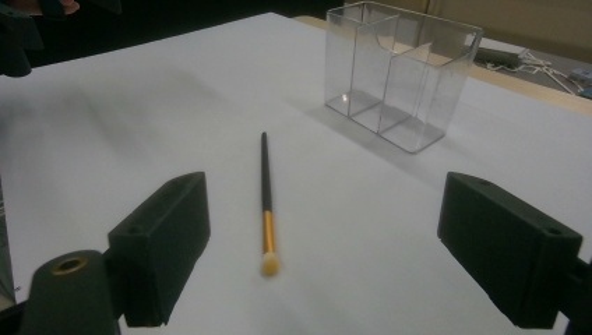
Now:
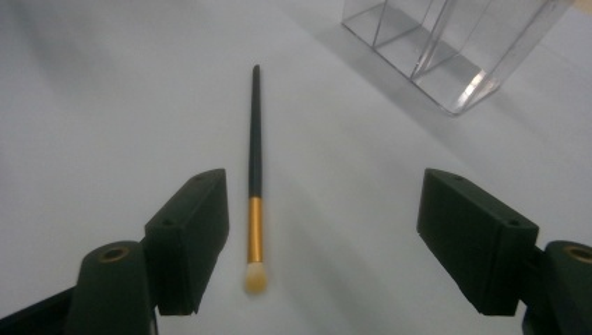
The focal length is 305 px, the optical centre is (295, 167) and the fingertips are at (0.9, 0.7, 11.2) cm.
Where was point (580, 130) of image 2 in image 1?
[513, 158]
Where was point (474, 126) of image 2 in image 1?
[430, 160]
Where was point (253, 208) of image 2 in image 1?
[266, 218]
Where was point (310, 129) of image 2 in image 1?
[307, 169]
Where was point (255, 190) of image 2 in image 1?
[267, 206]
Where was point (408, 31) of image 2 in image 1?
[373, 105]
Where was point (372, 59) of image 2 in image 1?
[348, 124]
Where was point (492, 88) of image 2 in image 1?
[438, 134]
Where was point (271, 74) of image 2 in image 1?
[274, 137]
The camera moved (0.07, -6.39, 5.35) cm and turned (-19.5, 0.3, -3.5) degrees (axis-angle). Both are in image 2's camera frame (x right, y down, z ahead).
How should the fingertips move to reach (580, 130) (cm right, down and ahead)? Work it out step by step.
In image 1: (513, 158)
Lens distortion: small
With the camera's turn undone = (513, 158) rotated by (19.5, -0.3, 3.5) degrees = (528, 64)
Shift in y = 64 - 130 = -66 px
Pixels from centre = 64 - 167 = -103 px
Depth = (focal length * move down - pixels from centre * move ahead) / shift = (305 * (-6.39) - (-103) * 5.35) / (-66) = (-1948.95 - (-551.05)) / (-66) = -1397.9 / (-66) = 21.2 cm
Right of the camera: about 20.0 cm
Down from the camera: about -2.6 cm
Offset = (right, down, depth) - fingertips = (20.0, -2.6, 21.2) - (0.9, 0.7, 11.2) = (19.1, -3.3, 10.0) cm
Is that point where the fingertips would close? no
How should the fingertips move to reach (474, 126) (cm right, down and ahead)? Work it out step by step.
In image 1: (430, 160)
Lens distortion: small
With the camera's turn undone = (430, 160) rotated by (19.5, -0.3, 3.5) degrees = (440, 60)
Shift in y = 60 - 126 = -66 px
Pixels from centre = 60 - 167 = -107 px
Depth = (focal length * move down - pixels from centre * move ahead) / shift = (305 * (-6.39) - (-107) * 5.35) / (-66) = (-1948.95 - (-572.45)) / (-66) = -1376.5 / (-66) = 20.9 cm
Right of the camera = (x - centre x) * depth / focal length = (474 - 295) * 20.9 / 305 = 12.3 cm
Down from the camera = (y - centre y) * depth / focal length = (126 - 167) * 20.9 / 305 = -2.8 cm
Offset = (right, down, depth) - fingertips = (12.3, -2.8, 20.9) - (0.9, 0.7, 11.2) = (11.4, -3.5, 9.7) cm
Is that point where the fingertips would close? no
